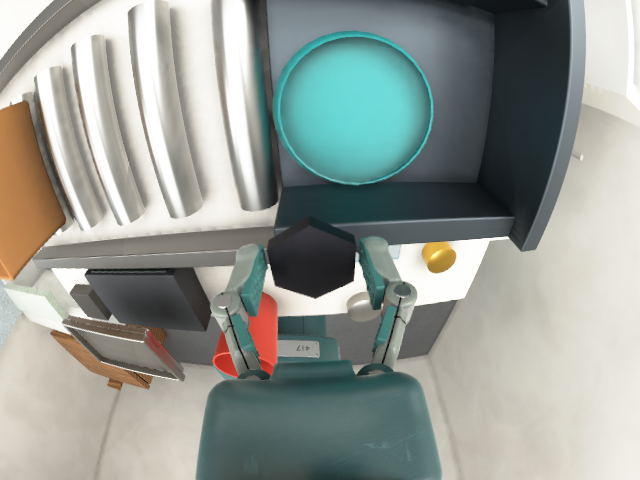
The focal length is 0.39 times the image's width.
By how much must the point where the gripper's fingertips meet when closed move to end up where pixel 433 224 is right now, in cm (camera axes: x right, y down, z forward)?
(7.8, -2.1, 3.4)

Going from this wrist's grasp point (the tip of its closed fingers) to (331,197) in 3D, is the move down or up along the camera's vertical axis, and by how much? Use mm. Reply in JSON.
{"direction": "up", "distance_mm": 42}

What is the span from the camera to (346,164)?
189 mm

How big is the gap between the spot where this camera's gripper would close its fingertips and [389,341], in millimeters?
56

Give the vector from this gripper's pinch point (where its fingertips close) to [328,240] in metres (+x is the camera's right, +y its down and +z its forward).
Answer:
(0.007, -0.011, -0.009)

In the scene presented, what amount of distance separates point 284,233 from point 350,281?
0.137 feet

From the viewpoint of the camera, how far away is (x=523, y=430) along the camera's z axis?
74.8 centimetres

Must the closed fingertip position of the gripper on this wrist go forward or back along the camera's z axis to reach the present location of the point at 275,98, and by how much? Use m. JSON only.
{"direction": "forward", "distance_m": 0.029}

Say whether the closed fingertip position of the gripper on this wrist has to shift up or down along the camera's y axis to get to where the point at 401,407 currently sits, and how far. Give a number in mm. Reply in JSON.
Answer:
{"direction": "down", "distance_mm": 27}

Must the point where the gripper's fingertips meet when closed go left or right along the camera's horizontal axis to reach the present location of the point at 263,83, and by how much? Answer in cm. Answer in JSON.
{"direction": "left", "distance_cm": 3.5}

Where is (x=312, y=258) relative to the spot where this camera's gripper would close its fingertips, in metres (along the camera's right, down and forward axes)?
(0.000, -0.002, -0.005)

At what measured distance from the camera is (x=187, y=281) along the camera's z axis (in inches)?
9.75

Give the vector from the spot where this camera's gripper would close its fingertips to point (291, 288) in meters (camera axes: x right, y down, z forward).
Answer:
(-0.011, 0.014, 0.007)

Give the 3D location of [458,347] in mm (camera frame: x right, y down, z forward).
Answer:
(1095, 850, 1643)

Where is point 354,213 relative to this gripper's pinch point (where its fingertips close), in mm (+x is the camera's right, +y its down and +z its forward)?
(26, -28, 40)

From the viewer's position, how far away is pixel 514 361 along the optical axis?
985 mm

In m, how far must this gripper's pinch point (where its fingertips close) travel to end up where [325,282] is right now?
0.013

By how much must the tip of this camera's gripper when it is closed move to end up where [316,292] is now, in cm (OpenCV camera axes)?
(0.2, 1.7, 0.9)

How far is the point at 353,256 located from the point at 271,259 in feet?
0.127

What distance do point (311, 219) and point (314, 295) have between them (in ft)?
0.141
